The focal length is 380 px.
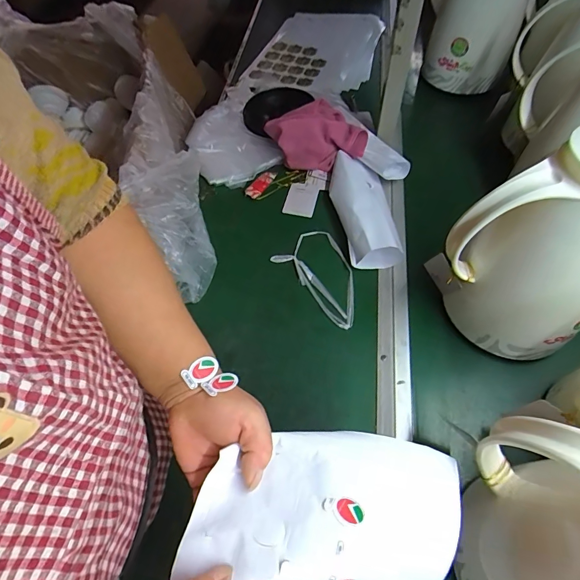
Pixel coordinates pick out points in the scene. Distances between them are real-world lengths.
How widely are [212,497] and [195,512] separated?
0.016 metres

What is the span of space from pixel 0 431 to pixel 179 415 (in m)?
0.162

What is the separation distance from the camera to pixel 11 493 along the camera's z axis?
0.187m

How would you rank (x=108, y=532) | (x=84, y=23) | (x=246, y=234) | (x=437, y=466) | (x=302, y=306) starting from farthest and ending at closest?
(x=84, y=23)
(x=246, y=234)
(x=302, y=306)
(x=437, y=466)
(x=108, y=532)

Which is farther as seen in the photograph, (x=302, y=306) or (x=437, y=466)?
(x=302, y=306)

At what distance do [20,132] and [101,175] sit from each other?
7.8 cm

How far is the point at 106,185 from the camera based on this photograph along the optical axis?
1.092ft

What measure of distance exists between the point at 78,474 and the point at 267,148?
1.985 ft

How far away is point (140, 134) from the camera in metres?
0.605

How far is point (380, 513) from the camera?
27.4cm

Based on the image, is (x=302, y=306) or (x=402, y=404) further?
(x=302, y=306)

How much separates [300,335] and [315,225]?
19.1cm

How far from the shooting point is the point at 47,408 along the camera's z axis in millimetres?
180

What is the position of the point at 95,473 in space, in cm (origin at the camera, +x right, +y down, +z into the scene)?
(-12.2, 11.5, 24.1)

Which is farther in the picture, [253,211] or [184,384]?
[253,211]

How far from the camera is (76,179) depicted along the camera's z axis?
0.988 ft

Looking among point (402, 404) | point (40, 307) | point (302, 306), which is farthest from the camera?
point (302, 306)

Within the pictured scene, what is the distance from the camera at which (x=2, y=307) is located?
0.620 ft

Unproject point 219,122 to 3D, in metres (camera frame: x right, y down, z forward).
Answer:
(-0.136, -0.321, 0.739)

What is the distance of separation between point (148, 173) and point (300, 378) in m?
0.348

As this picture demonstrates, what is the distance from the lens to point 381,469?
0.290 m

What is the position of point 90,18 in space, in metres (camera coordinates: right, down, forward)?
(-0.438, -0.596, 0.845)

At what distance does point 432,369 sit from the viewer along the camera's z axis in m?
0.755
